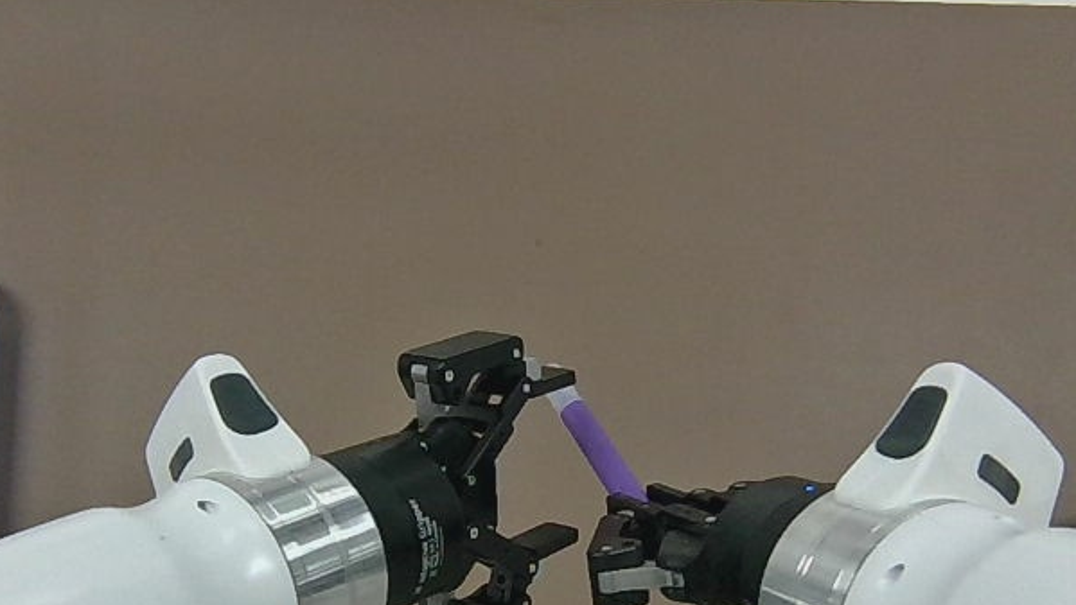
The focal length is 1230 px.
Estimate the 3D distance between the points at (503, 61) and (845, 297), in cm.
31.1
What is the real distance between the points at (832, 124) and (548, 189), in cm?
22.0
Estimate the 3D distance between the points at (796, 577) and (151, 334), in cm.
61.4
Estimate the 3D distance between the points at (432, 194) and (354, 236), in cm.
6.6
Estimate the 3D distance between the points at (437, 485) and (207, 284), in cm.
44.0
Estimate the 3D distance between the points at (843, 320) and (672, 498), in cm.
36.3
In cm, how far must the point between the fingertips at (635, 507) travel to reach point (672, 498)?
3.1
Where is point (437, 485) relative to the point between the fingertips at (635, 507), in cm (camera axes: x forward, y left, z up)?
-9.1, 9.3, 1.2
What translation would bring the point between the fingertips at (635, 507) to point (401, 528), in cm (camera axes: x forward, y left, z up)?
-11.3, 10.6, -0.5
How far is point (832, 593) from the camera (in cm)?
40.3
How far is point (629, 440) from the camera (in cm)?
88.8
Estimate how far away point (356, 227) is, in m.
0.91
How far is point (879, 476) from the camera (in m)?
0.43
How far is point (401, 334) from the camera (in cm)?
89.7
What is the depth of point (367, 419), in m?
0.89
